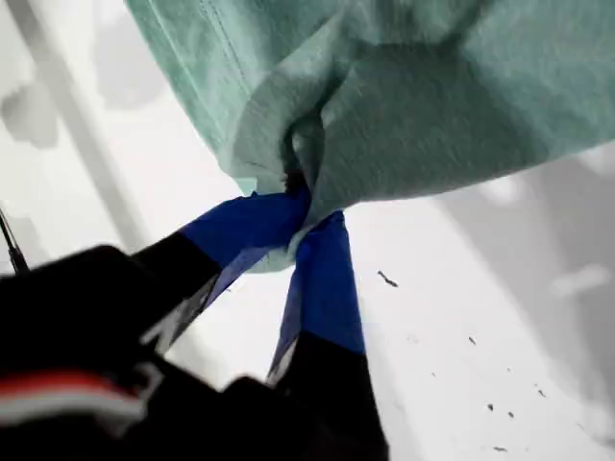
(1) i need the depth for the spot at x=552, y=351
Tell me briefly.
Solution: The spot at x=552, y=351 has a depth from the camera of 18.6 cm.
(2) i need the depth for the spot at x=96, y=137
Tell me briefly.
Solution: The spot at x=96, y=137 has a depth from the camera of 27.4 cm.
(3) i need the depth for the spot at x=601, y=244
Tell me briefly.
Solution: The spot at x=601, y=244 has a depth from the camera of 15.5 cm.
(4) i need the depth for the spot at x=410, y=327
Tell me briefly.
Solution: The spot at x=410, y=327 has a depth from the camera of 21.9 cm.
(5) i need the depth for the spot at x=594, y=380
Tell me briefly.
Solution: The spot at x=594, y=380 has a depth from the camera of 18.3 cm.
(6) i need the depth for the spot at x=475, y=359
Tell me briefly.
Solution: The spot at x=475, y=359 has a depth from the camera of 20.9 cm.
(7) Where along the depth axis is the spot at x=507, y=437, counting from the camera? Tell me briefly.
Solution: In camera coordinates, the spot at x=507, y=437 has a depth of 22.2 cm.
(8) Next, the distance between the spot at x=507, y=437 and the spot at x=601, y=244. Tell me briefly.
Solution: The 3D distance between the spot at x=507, y=437 and the spot at x=601, y=244 comes to 11.3 cm.
